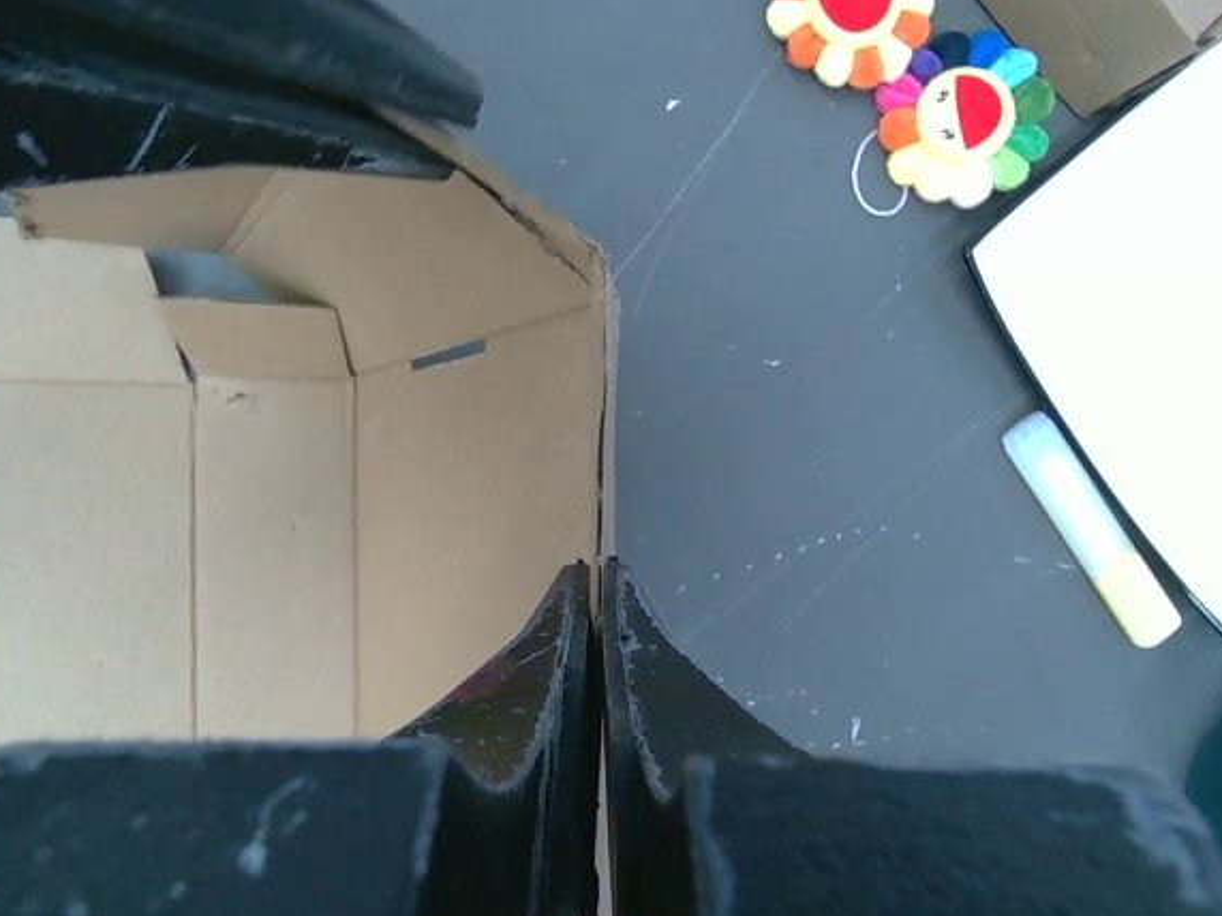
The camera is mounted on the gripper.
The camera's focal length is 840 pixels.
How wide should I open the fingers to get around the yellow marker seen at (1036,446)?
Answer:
2.3 cm
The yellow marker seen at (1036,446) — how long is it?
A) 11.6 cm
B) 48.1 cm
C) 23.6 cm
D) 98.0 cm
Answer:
A
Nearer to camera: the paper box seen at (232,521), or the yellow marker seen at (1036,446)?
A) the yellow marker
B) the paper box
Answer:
B
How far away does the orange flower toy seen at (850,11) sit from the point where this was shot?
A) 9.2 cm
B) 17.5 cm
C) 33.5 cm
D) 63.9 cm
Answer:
C
